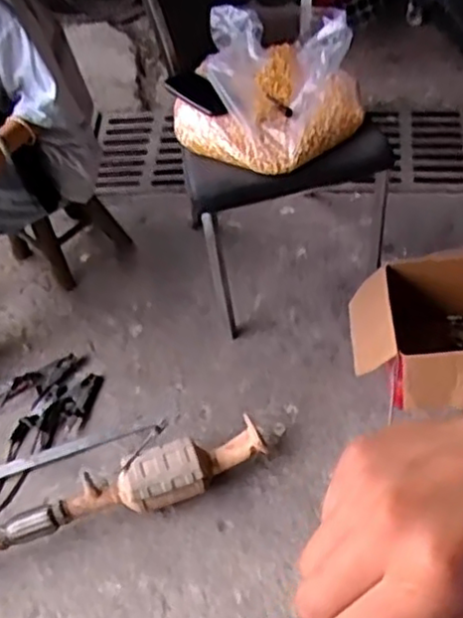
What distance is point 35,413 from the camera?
5.735ft

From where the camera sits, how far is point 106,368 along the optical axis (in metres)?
1.86

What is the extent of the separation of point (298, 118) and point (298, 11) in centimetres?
31.9

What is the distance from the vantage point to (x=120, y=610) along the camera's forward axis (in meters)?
1.44

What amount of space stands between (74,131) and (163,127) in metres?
0.85

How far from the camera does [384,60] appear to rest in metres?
2.56

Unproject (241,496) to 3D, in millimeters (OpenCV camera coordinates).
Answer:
(23, 437, 1585)

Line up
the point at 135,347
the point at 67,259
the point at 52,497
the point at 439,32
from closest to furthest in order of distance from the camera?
the point at 52,497, the point at 135,347, the point at 67,259, the point at 439,32

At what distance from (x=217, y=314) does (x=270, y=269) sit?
0.21 metres

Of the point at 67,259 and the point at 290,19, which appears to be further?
the point at 67,259

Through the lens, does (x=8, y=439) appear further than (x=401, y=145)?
No

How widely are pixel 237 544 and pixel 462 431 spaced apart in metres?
1.34

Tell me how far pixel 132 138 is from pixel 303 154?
1148mm

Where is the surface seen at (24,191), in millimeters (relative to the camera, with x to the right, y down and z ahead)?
(-464, -259, 1671)

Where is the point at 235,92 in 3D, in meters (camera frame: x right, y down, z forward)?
(0.013, -0.438, 1.496)

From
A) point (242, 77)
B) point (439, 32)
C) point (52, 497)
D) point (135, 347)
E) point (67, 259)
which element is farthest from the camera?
point (439, 32)

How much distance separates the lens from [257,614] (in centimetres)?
139.6

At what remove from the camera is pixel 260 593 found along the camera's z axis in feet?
4.70

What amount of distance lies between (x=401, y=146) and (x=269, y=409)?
1.08m

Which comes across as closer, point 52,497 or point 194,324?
point 52,497

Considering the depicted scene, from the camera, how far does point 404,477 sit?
243mm

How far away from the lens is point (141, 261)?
217.4cm

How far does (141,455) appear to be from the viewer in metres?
1.53
